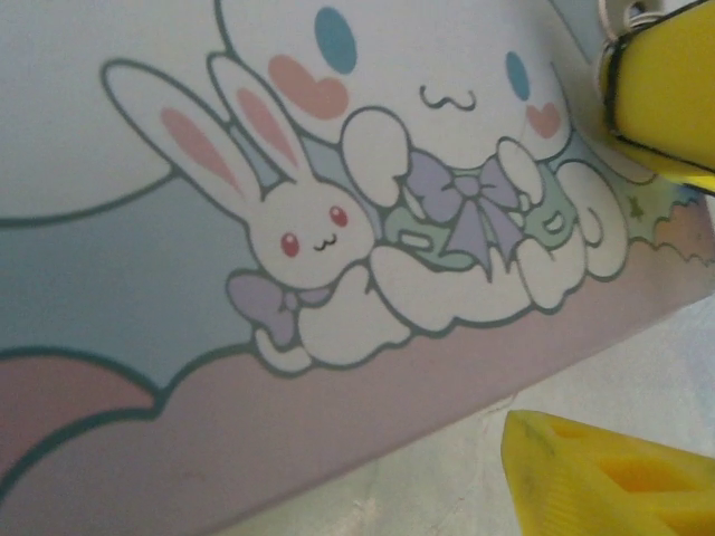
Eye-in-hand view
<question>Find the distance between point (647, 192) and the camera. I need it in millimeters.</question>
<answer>roughly 81 millimeters</answer>
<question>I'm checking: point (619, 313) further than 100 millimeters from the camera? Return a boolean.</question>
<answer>false</answer>
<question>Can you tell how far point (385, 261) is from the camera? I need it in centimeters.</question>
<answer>roughly 4.8 centimeters</answer>
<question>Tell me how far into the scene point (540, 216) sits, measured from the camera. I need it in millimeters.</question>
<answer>roughly 62 millimeters</answer>
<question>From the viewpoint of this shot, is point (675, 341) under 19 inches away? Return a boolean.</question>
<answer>true</answer>
